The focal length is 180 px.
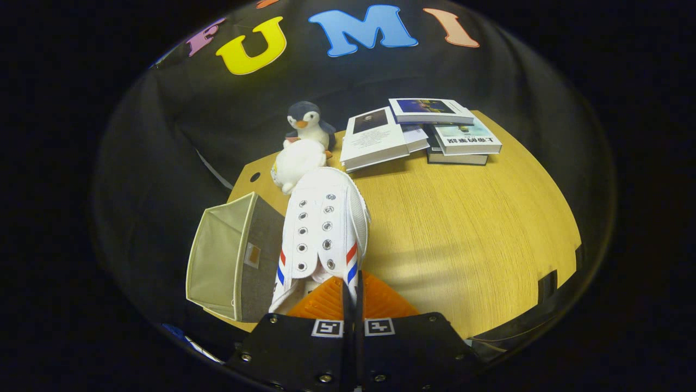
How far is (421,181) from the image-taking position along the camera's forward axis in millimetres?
403

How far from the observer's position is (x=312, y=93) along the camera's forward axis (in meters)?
0.58

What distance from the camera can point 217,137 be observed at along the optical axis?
0.69 m

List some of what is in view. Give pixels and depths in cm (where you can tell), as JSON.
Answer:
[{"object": "white lace-less sneaker", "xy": [324, 228]}, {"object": "storage box", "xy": [231, 256], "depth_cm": 37.4}]

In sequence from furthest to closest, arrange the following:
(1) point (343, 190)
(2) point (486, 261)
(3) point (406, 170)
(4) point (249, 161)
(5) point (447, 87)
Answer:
(4) point (249, 161)
(5) point (447, 87)
(3) point (406, 170)
(2) point (486, 261)
(1) point (343, 190)

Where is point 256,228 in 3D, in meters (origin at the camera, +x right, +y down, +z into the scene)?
(-0.169, 0.051, 0.277)

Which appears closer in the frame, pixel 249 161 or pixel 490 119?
pixel 490 119

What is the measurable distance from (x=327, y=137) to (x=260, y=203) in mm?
370

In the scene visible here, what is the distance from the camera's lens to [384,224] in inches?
14.62

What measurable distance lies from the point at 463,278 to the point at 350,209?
0.27m

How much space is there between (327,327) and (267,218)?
29.9 centimetres

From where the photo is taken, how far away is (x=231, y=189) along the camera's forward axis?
3.388 feet

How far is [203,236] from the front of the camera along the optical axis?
306 millimetres

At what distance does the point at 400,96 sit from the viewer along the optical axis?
22.93 inches

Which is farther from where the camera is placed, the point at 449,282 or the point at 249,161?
the point at 249,161

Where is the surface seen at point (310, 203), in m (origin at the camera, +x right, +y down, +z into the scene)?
(-0.039, 0.001, 0.160)

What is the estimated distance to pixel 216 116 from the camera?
1.913ft

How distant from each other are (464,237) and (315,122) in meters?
0.53
